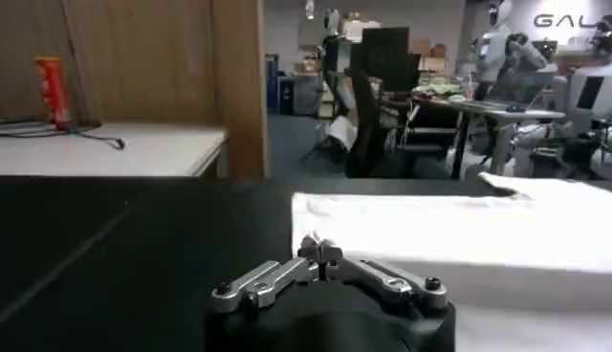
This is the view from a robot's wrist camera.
### How far from the spot at pixel x=210, y=221 is the spot at pixel x=140, y=253, in meters? Round it. Reply in plain English.
Around 0.10 m.

### Can you tell how far the spot at pixel x=191, y=281 is from the camera, in meters? Round it. Reply in plain English.
The spot at pixel x=191, y=281 sits about 0.31 m away.

### Which of the spot at pixel x=140, y=253 and the spot at pixel x=210, y=221 is at the front, depth-wise? Reply in plain English.
The spot at pixel x=140, y=253 is nearer the lens.

### Which sits further from the lens, the spot at pixel x=393, y=97 or the spot at pixel x=242, y=106? Reply in plain English.
The spot at pixel x=393, y=97 is further.

### What is the distance between the camera and the spot at pixel x=250, y=162, in meters? Round it. Reply in plain English.
1.13 m, roughly.

